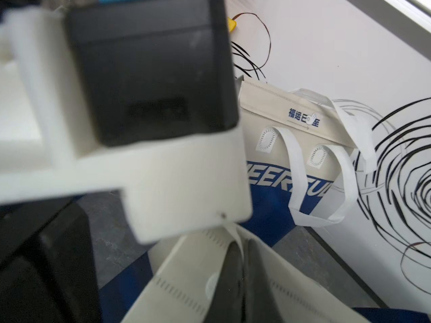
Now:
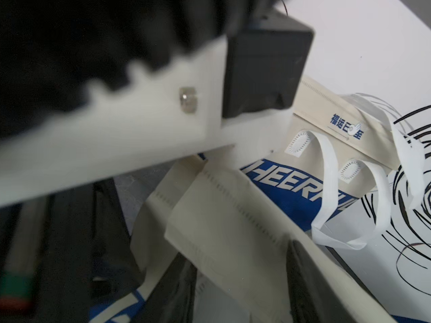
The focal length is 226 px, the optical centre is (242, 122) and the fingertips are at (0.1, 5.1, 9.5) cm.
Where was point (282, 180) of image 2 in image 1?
[261, 177]
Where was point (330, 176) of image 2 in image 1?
[296, 163]
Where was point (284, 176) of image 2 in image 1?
[261, 173]
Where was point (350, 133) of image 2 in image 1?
[309, 123]
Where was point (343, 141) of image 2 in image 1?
[304, 130]
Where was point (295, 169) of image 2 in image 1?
[269, 164]
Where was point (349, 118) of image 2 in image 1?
[304, 110]
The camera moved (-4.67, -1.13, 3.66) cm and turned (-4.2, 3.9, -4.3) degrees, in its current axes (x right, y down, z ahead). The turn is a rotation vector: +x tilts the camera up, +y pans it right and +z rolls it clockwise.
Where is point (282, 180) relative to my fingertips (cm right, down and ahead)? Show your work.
Same point in image 1: (261, 177)
Lens distortion: small
Corrected for the turn = (261, 177) rotated by (4.2, -3.9, 4.3) degrees = (242, 160)
Disparity in x = 242 - 282 = -40 px
Pixels from centre = 242 - 242 = 0 px
Depth = (focal length * move right - pixels from centre * move ahead) / disparity = (226 * (-4.67) - 0 * 3.66) / (-40) = (-1055.42 - 0) / (-40) = -1055.42 / (-40) = 26.4 cm
Right of the camera ≈ 4.8 cm
Down from the camera ≈ 6.3 cm
From the fingertips = (right, down, depth) - fingertips = (4.8, 6.3, 26.4) - (0.1, 5.1, 9.5) = (4.7, 1.2, 16.9) cm
Between the fingers? no
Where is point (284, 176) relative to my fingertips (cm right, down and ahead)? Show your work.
Same point in image 1: (261, 173)
Lens distortion: small
Corrected for the turn = (261, 173) rotated by (4.2, -3.9, 4.3) degrees = (242, 156)
Disparity in x = 242 - 284 = -42 px
Pixels from centre = 242 - 242 = 0 px
Depth = (focal length * move right - pixels from centre * move ahead) / disparity = (226 * (-4.67) - 0 * 3.66) / (-42) = (-1055.42 - 0) / (-42) = -1055.42 / (-42) = 25.1 cm
Right of the camera ≈ 4.7 cm
Down from the camera ≈ 5.7 cm
From the fingertips = (right, down, depth) - fingertips = (4.7, 5.7, 25.1) - (0.1, 5.1, 9.5) = (4.6, 0.6, 15.6) cm
Between the fingers? no
